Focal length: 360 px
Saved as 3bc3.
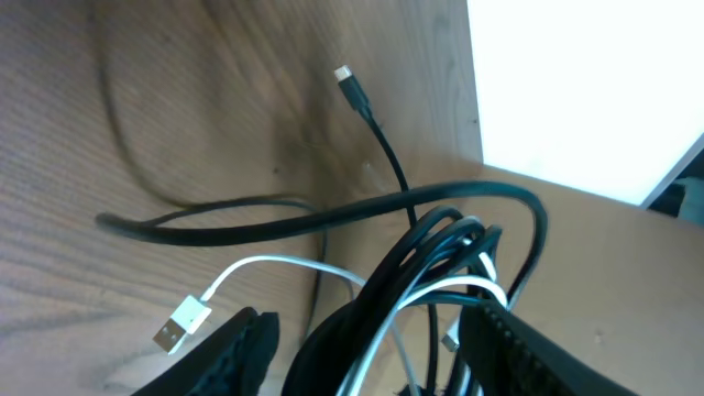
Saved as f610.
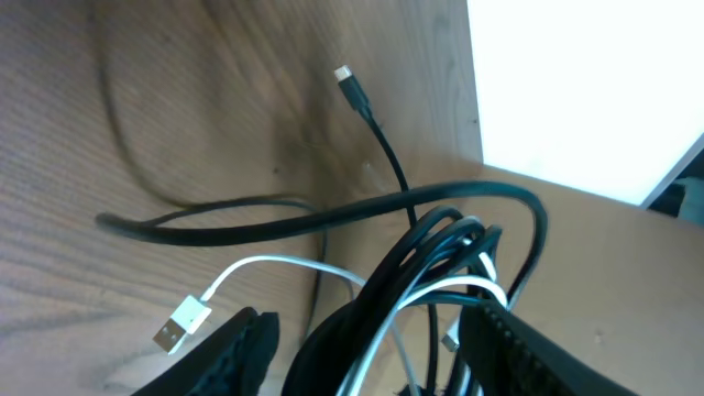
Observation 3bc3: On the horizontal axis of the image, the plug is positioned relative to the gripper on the left.
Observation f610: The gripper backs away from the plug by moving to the right.
